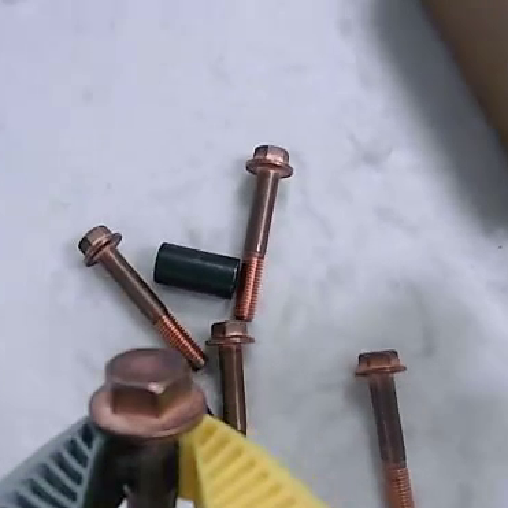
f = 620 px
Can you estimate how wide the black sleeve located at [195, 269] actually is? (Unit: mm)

17 millimeters

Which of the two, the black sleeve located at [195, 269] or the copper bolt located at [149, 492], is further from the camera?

The black sleeve

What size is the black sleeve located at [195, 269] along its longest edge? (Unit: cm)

3.6 centimeters

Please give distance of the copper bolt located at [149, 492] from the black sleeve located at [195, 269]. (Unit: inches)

6.1 inches

